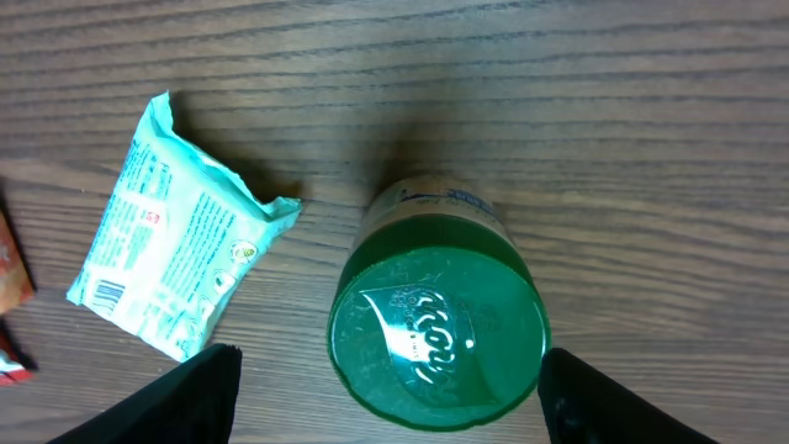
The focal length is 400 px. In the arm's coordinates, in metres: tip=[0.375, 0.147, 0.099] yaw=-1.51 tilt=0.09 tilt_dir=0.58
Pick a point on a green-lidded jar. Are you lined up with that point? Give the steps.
Green-lidded jar: at (439, 331)
Where the gripper would land: (393, 327)
Offset right in the image ≈ 0.013 m
Offset up in the image ≈ 0.000 m
Image right, in the arm's axes = (cos(yaw), sin(yaw)) = (cos(-1.51), sin(-1.51)) = (0.061, -0.998)
Image up, in the arm's axes = (-sin(yaw), cos(yaw)) = (0.998, 0.061)
Move = offset right × image right + offset up × image up = 0.013 × (0.061, -0.998) + 0.000 × (0.998, 0.061) = (0.001, -0.013) m
Goal = tip + move = (0.375, 0.147) + (0.001, -0.013) = (0.376, 0.134) m
Length of the move = √(0.001² + (-0.013)²) = 0.013 m
Lined up (within 0.02 m)? 0.013 < 0.02, so yes
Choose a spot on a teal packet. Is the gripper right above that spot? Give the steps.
Teal packet: at (188, 228)
Where the gripper would land: (393, 327)
Offset right in the image ≈ -0.093 m
Offset up in the image ≈ 0.002 m
Image right, in the arm's axes = (cos(yaw), sin(yaw)) = (cos(-1.51), sin(-1.51)) = (0.061, -0.998)
Image up, in the arm's axes = (-sin(yaw), cos(yaw)) = (0.998, 0.061)
Move = offset right × image right + offset up × image up = -0.093 × (0.061, -0.998) + 0.002 × (0.998, 0.061) = (-0.004, 0.093) m
Goal = tip + move = (0.375, 0.147) + (-0.004, 0.093) = (0.371, 0.240) m
Length of the move = √((-0.004)² + 0.093²) = 0.093 m
Lined up (within 0.02 m)? 0.093 ≥ 0.02, so no
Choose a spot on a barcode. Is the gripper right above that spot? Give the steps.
Barcode: at (107, 294)
Where the gripper would land: (393, 327)
Offset right in the image ≈ -0.145 m
Offset up in the image ≈ -0.037 m, ignoring height (the point only appears above the landing spot because of the viewpoint)
Image right, in the arm's axes = (cos(yaw), sin(yaw)) = (cos(-1.51), sin(-1.51)) = (0.061, -0.998)
Image up, in the arm's axes = (-sin(yaw), cos(yaw)) = (0.998, 0.061)
Move = offset right × image right + offset up × image up = -0.145 × (0.061, -0.998) + (-0.037) × (0.998, 0.061) = (-0.046, 0.142) m
Goal = tip + move = (0.375, 0.147) + (-0.046, 0.142) = (0.329, 0.289) m
Length of the move = √((-0.046)² + 0.142²) = 0.149 m
Lined up (within 0.02 m)? 0.149 ≥ 0.02, so no
